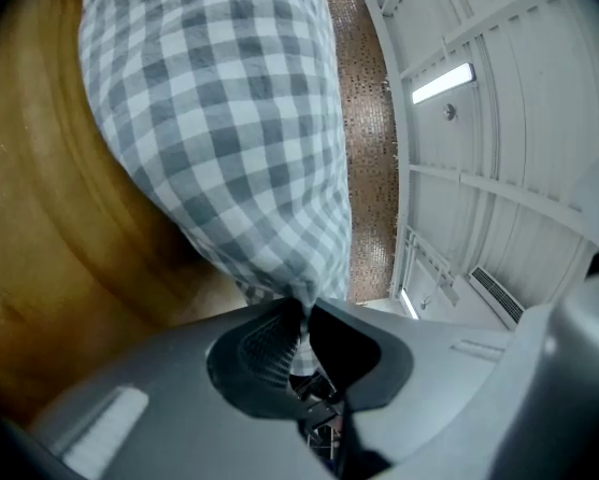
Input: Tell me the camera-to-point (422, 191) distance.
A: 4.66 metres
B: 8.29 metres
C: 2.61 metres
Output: C: 2.61 metres
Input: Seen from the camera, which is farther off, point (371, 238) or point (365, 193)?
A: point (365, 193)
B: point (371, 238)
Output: B: point (371, 238)
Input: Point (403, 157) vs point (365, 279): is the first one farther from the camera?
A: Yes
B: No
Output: B: No
